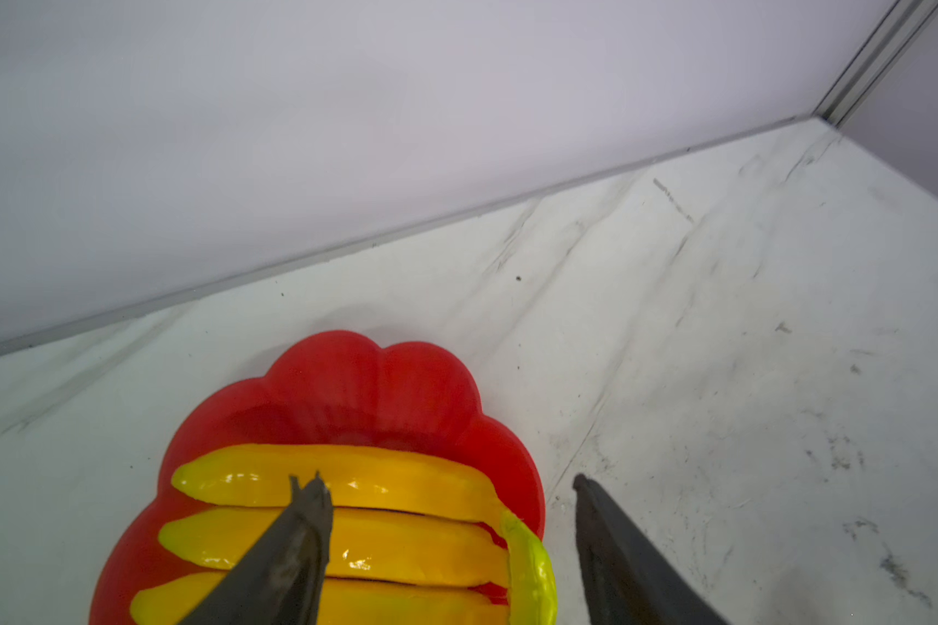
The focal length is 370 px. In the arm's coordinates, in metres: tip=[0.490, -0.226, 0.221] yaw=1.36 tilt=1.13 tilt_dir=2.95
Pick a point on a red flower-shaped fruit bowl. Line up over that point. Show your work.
Red flower-shaped fruit bowl: at (341, 390)
Spot straight below the gripper: (462, 557)
Error right in the image ≈ -0.092 m
Error up in the image ≈ 0.103 m
Image right, in the arm's axes = (cos(yaw), sin(yaw)) = (cos(1.36), sin(1.36)) = (0.209, 0.978)
Image up, in the arm's axes = (-sin(yaw), cos(yaw)) = (-0.978, 0.209)
Move = error right × image right + error up × image up = -0.092 × (0.209, 0.978) + 0.103 × (-0.978, 0.209) = (-0.120, -0.068) m
Goal = tip + move = (0.490, -0.226) + (-0.120, -0.068) = (0.370, -0.294) m
Distance to move = √((-0.120)² + (-0.068)²) = 0.138 m
Lined up before moving (within 0.02 m)? 0.138 ≥ 0.02, so no
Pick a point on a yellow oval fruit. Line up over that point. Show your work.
Yellow oval fruit: at (239, 475)
Spot straight below the gripper: (462, 557)
Error right in the image ≈ -0.135 m
Error up in the image ≈ 0.041 m
Image right, in the arm's axes = (cos(yaw), sin(yaw)) = (cos(1.36), sin(1.36)) = (0.209, 0.978)
Image up, in the arm's axes = (-sin(yaw), cos(yaw)) = (-0.978, 0.209)
Move = error right × image right + error up × image up = -0.135 × (0.209, 0.978) + 0.041 × (-0.978, 0.209) = (-0.068, -0.123) m
Goal = tip + move = (0.490, -0.226) + (-0.068, -0.123) = (0.422, -0.349) m
Distance to move = √((-0.068)² + (-0.123)²) = 0.141 m
Lined up before moving (within 0.02 m)? 0.141 ≥ 0.02, so no
